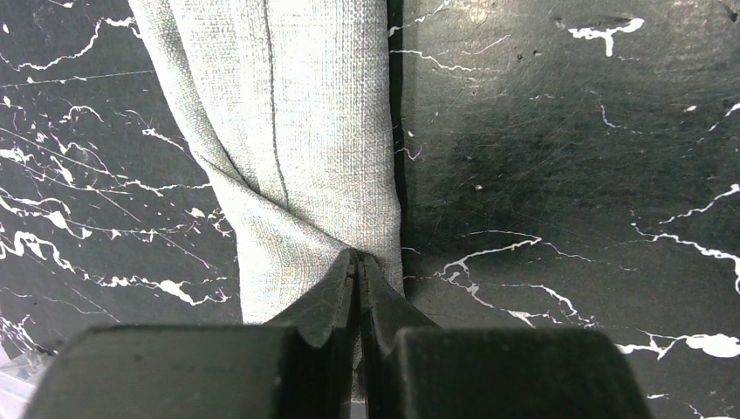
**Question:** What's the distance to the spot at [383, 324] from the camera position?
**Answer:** About 78 millimeters.

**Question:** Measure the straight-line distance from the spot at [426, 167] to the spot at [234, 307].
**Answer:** About 143 millimeters.

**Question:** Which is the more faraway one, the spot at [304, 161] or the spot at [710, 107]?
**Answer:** The spot at [304, 161].

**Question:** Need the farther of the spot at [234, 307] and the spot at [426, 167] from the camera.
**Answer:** The spot at [234, 307].

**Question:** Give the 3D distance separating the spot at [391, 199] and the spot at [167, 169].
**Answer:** About 125 millimeters.

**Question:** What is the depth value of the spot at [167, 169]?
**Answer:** About 192 millimeters.

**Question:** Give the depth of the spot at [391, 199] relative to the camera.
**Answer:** About 136 millimeters.

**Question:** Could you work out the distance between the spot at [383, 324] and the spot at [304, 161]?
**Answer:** About 74 millimeters.

